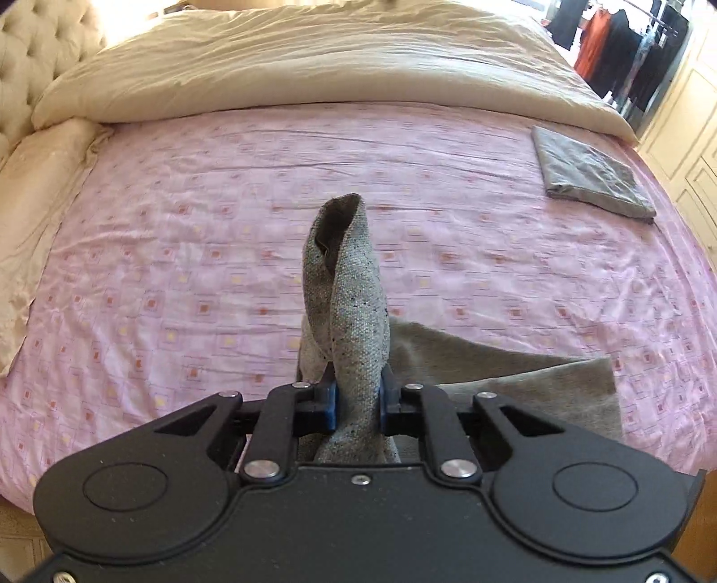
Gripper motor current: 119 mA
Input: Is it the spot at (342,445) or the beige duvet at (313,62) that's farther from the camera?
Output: the beige duvet at (313,62)
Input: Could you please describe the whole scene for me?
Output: A black gripper is holding up part of a grey cloth item over a bed with a pink patterned sheet. A beige duvet is bunched along the far side of the bed, and another piece of grey fabric lies folded on the right. Clothes hang on a rack in the background, and a tufted headboard is at the upper left.
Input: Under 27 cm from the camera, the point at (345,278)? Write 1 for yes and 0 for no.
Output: 1
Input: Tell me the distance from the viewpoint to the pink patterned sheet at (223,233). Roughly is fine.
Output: 45 cm
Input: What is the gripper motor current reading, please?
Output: 119 mA
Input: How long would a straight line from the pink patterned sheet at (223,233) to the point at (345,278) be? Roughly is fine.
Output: 37 cm
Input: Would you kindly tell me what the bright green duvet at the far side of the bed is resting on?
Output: The duvet is beige, not green; it's on the bed.
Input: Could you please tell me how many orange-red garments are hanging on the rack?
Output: One
